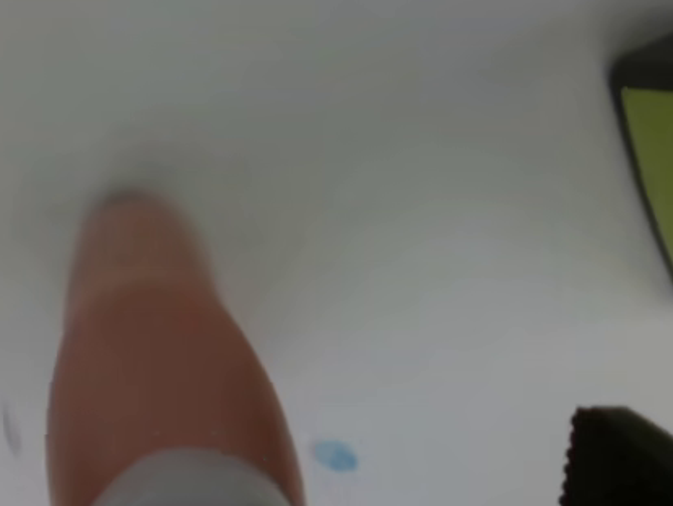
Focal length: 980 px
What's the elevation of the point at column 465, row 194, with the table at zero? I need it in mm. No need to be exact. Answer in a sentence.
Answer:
Its height is 0 millimetres.
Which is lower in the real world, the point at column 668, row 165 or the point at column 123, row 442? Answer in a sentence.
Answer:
It's the point at column 668, row 165.
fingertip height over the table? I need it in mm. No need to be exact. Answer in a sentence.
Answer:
The tips are 100 millimetres up.
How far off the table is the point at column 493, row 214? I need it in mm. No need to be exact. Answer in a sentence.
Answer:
It's 0 millimetres up.
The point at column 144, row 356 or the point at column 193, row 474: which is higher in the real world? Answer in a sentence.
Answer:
It's the point at column 193, row 474.
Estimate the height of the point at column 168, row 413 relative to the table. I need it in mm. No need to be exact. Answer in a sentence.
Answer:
Its height is 95 millimetres.
